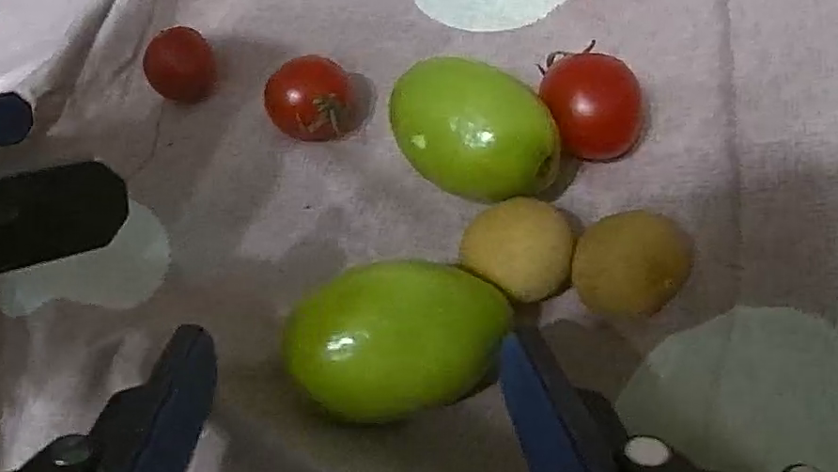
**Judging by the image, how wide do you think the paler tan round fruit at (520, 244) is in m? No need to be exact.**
0.03

